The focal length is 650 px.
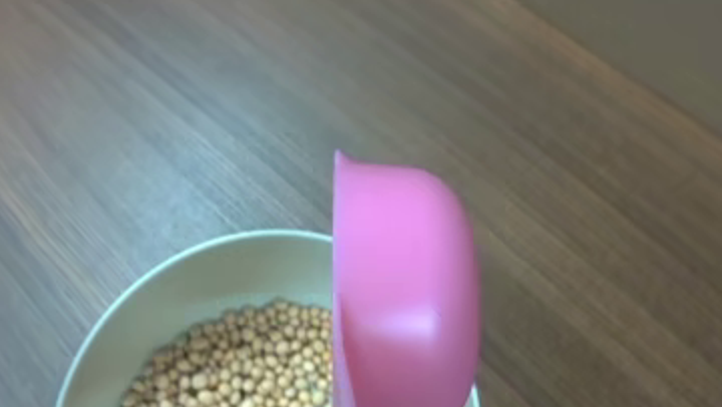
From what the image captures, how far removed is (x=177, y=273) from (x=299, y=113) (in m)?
0.197

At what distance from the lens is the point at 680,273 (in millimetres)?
386

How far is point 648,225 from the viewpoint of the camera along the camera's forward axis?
40.3 centimetres

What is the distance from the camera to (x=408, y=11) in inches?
19.77

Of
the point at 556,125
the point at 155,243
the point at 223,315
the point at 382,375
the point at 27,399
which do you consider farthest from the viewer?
the point at 556,125

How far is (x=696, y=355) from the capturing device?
36.0 centimetres

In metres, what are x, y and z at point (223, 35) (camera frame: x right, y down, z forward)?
(-0.103, -0.126, 0.495)

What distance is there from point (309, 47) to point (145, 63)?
0.121 m

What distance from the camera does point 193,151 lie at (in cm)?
44.2

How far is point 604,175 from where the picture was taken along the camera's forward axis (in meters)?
0.422

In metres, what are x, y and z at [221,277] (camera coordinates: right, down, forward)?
(-0.065, 0.035, 0.302)

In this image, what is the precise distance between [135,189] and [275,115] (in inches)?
4.18

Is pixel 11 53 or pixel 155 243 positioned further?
pixel 11 53

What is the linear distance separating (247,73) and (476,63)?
0.165 meters

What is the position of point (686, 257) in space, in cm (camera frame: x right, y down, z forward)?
(19.9, 3.3, 39.1)

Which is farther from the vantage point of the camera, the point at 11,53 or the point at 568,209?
the point at 11,53

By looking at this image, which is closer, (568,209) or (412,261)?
(412,261)

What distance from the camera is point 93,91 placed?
471 mm

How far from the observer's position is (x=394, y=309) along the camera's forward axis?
0.097m

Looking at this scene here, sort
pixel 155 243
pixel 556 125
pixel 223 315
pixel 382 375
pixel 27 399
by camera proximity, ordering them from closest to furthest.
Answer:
pixel 382 375
pixel 223 315
pixel 27 399
pixel 155 243
pixel 556 125

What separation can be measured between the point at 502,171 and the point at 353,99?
0.379 ft

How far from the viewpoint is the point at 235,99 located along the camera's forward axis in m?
0.464

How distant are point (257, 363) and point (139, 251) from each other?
0.440 feet
